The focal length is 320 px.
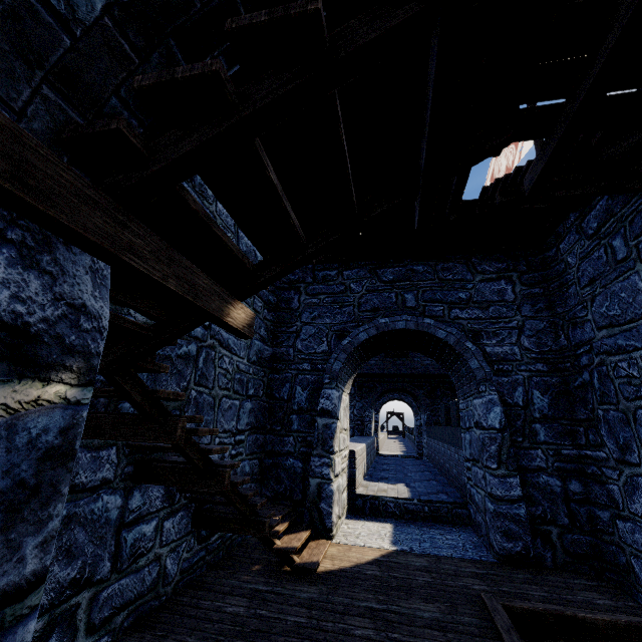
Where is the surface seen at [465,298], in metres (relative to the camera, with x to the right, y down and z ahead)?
(3.11, -0.48, 6.89)

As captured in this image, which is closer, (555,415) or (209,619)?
(209,619)

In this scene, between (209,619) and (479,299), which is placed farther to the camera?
(479,299)

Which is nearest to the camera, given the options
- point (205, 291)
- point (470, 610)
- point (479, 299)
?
point (205, 291)

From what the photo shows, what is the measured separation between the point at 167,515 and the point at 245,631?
152 cm

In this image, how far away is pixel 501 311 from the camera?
6.66m

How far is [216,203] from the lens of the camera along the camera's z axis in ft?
17.4

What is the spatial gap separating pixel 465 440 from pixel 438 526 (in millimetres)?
1985

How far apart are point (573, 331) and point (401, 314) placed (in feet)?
10.1

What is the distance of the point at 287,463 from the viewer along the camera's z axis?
665 centimetres

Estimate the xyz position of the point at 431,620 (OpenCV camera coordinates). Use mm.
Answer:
(1282, 3463, 3713)

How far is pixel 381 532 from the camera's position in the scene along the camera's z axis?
22.0 feet

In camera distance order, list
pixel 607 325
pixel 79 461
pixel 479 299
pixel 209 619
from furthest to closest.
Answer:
pixel 479 299
pixel 607 325
pixel 209 619
pixel 79 461

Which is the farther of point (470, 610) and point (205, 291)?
point (470, 610)

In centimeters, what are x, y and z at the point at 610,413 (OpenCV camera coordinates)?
(443, 142, 491)

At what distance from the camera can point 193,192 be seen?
4.68 meters

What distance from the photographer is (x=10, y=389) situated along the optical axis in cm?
100

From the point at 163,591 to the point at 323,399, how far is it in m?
3.77

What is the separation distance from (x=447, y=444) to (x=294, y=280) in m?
7.19

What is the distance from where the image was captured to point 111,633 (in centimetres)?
316

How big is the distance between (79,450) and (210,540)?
2962 mm

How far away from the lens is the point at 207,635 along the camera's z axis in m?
3.30

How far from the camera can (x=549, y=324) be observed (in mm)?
6316
